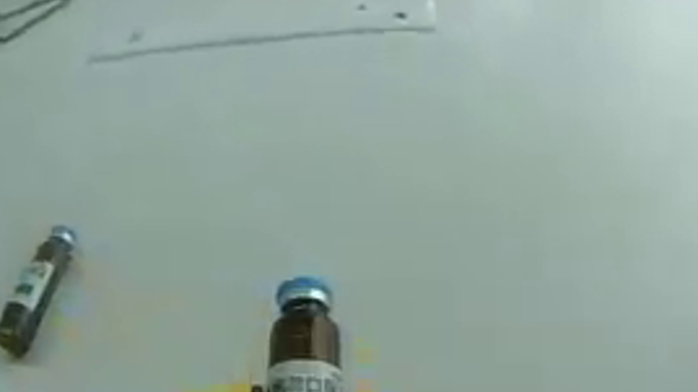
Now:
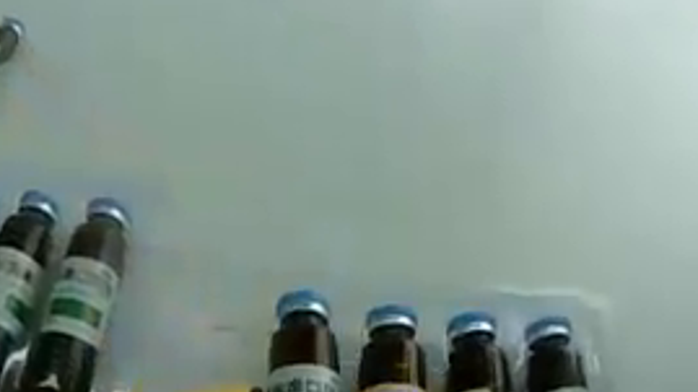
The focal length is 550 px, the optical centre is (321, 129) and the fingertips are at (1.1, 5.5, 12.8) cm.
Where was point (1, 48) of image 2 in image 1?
[54, 266]
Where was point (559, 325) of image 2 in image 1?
out of view
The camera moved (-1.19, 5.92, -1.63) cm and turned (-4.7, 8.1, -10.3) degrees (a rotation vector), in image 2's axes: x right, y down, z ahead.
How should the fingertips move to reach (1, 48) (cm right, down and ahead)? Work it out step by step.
Same point in image 1: (54, 266)
Lens distortion: too large to triangulate
Depth by eye ≈ 22.8 cm
Right of the camera ≈ -15.3 cm
Down from the camera ≈ -3.9 cm
Offset = (right, down, depth) - fingertips = (-15.3, -3.9, 22.8) - (1.1, 5.5, 12.8) = (-16.4, -9.4, 10.0) cm
If I closed now, would that point be between the fingertips? no
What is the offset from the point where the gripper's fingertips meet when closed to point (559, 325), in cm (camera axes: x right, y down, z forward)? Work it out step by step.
Same point in image 1: out of view, so can't triangulate
Depth by eye ≈ 14.8 cm
Right of the camera ≈ 7.2 cm
Down from the camera ≈ 5.9 cm
Offset = (right, down, depth) - fingertips = (7.2, 5.9, 14.8) - (1.1, 5.5, 12.8) = (6.1, 0.4, 2.0) cm
If I closed now, would that point be between the fingertips? no
